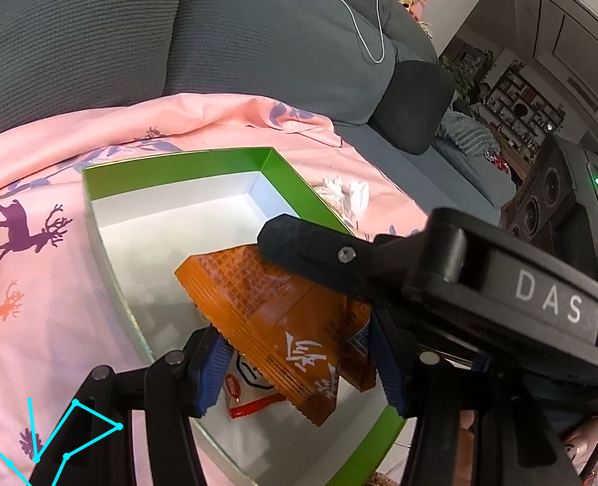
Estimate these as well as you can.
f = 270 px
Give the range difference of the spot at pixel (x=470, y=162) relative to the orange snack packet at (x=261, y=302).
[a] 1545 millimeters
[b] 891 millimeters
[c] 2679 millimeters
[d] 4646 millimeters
b
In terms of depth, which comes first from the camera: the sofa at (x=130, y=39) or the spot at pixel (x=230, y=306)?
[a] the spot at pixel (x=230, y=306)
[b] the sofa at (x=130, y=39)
a
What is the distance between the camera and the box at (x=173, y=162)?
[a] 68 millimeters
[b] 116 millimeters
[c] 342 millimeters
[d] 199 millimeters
d
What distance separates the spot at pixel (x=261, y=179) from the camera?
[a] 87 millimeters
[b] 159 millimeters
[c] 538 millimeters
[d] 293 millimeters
d
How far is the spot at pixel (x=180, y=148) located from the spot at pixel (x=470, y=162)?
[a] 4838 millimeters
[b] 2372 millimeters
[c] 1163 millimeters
c
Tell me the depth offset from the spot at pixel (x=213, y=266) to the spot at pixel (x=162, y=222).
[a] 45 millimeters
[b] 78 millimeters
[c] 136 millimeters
c
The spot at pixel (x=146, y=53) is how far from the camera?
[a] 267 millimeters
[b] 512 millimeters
a
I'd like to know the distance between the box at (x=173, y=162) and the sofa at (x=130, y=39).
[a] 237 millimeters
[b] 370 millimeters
a
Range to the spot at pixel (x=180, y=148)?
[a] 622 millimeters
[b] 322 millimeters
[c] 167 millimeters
b
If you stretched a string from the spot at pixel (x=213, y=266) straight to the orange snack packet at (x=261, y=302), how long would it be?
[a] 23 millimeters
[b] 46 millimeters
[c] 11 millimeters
a
